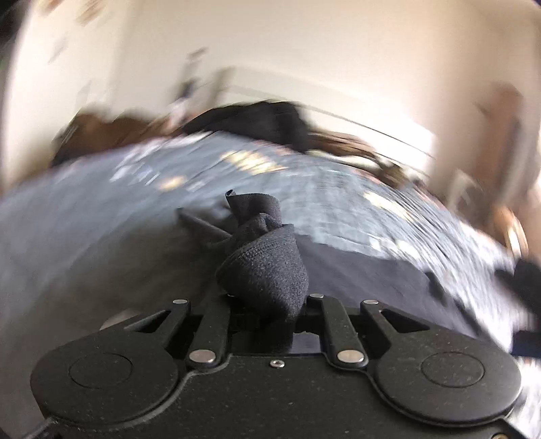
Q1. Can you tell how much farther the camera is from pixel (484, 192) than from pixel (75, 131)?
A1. ~74.5 centimetres

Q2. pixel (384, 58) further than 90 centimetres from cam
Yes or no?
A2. Yes

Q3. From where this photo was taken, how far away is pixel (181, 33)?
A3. ~151.7 centimetres

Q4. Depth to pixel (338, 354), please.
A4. ~6.1 centimetres

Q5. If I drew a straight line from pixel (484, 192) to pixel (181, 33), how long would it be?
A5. ~280.2 centimetres

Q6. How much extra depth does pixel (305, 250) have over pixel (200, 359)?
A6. ~31.8 centimetres

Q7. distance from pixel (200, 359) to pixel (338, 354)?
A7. ~3.7 centimetres

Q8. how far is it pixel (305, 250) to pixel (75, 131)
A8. ~111.1 centimetres

